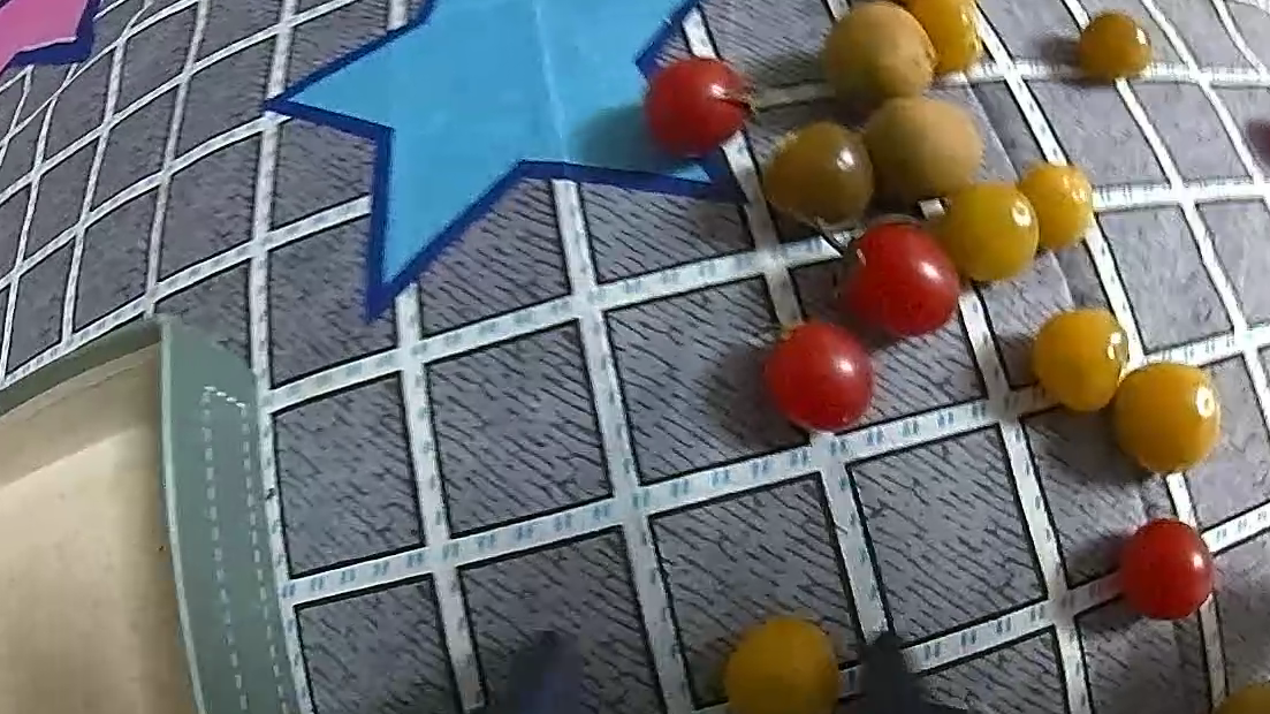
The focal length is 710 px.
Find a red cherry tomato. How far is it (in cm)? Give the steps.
Location: (821, 377)
Opposite edges: (781, 338), (860, 417)
Size in pixels = sqrt((860 - 781)**2 + (417 - 338)**2) = 112 px
Actual size ~ 2.0 cm
Distance from the camera = focal length * actual size / size in pixels = 710 * 2.0 / 112 = 12.7 cm
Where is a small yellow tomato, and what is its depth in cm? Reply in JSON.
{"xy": [1077, 361], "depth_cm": 12.5}
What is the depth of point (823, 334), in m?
0.12
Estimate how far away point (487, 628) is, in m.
0.13
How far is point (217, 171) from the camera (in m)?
0.15
